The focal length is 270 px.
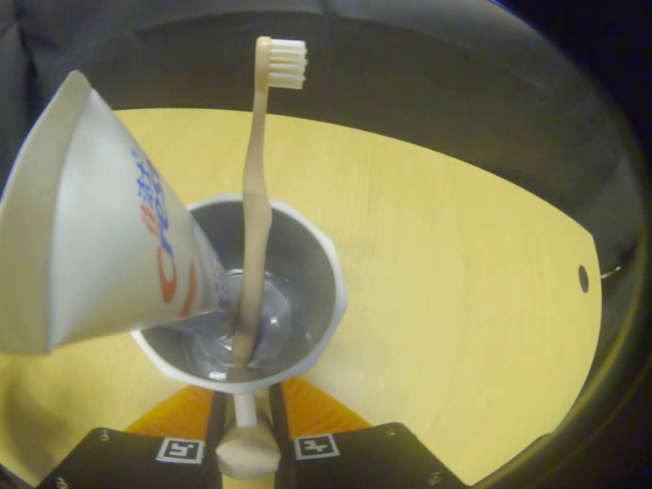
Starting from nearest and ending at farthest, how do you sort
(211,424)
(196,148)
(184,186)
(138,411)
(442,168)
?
(211,424) → (138,411) → (184,186) → (196,148) → (442,168)

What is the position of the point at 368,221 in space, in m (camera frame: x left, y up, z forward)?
(-0.045, 0.027, 0.274)

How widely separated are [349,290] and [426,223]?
12.8cm

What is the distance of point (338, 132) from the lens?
1.130 feet

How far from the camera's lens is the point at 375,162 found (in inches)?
12.74

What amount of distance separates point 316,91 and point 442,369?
0.398 meters

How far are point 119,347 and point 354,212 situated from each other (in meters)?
0.271

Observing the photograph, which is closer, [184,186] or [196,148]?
[184,186]

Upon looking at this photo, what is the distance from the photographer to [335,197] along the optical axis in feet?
0.928

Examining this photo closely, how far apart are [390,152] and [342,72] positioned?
13.7 cm

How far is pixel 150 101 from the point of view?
0.340 meters

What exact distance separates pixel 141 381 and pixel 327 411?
0.169 metres

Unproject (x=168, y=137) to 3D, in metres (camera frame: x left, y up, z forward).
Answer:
(0.211, 0.178, 0.303)

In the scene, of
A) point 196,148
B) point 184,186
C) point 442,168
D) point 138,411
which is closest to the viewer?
point 138,411

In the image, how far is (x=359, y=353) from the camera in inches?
8.12

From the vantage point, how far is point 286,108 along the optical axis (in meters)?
0.353

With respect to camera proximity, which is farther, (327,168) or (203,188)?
(327,168)

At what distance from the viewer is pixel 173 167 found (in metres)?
0.275

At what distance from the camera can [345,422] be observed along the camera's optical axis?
0.080 meters

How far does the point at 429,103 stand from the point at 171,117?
0.392 metres

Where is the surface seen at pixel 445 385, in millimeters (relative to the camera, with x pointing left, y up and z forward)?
(-123, -140, 199)

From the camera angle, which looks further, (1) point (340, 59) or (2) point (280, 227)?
(1) point (340, 59)

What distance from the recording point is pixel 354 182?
298 millimetres
